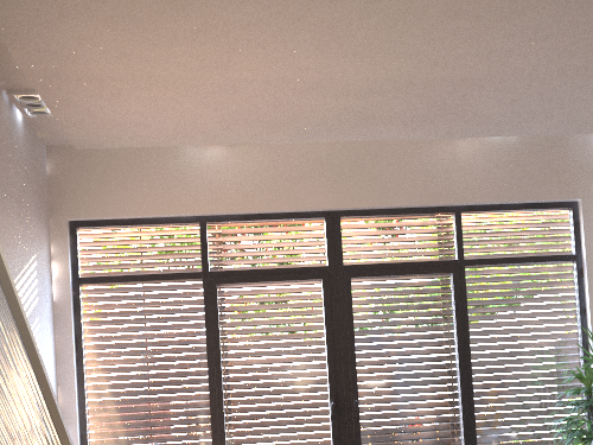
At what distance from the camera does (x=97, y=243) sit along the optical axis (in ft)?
30.9

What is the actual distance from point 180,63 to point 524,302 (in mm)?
4124

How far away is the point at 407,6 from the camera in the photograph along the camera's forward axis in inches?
243

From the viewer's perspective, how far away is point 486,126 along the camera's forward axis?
29.0 ft

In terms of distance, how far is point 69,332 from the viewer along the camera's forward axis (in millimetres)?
9105

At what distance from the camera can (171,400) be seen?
30.2ft

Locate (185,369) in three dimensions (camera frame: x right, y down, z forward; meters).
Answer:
(-0.97, 1.29, 9.26)

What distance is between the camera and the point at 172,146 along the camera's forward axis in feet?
30.9

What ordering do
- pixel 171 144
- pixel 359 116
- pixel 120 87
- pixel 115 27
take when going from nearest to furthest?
pixel 115 27 < pixel 120 87 < pixel 359 116 < pixel 171 144

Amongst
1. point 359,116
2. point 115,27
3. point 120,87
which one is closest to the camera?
point 115,27

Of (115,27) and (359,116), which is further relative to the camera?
(359,116)

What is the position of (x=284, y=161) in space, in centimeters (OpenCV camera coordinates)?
(-10, -52, 945)

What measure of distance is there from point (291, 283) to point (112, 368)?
172 centimetres

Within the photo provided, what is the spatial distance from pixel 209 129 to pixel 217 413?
2.43 meters

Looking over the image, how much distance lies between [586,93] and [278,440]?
12.9 feet

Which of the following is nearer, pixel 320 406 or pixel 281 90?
pixel 281 90

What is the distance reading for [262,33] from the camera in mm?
6539

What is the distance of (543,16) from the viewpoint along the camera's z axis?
6.39 metres

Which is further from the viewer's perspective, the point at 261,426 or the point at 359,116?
the point at 261,426

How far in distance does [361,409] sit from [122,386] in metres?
2.09

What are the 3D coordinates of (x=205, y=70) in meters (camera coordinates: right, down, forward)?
(-0.58, -0.98, 7.17)

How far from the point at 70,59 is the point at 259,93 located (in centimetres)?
140

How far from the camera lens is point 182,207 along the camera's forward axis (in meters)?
9.34
